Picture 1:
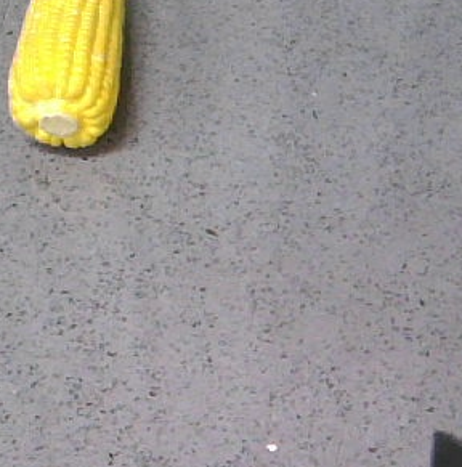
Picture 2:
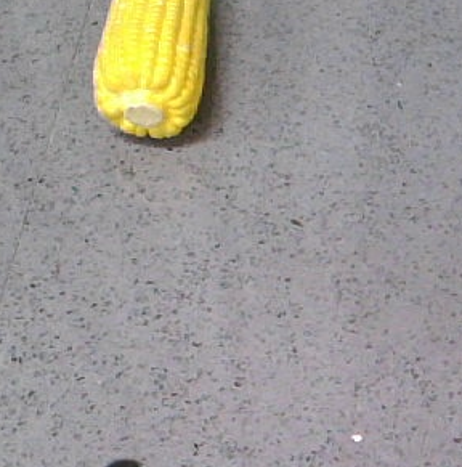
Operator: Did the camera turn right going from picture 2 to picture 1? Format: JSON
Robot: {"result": "yes"}
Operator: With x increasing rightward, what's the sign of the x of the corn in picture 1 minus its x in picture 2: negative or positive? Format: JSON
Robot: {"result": "negative"}
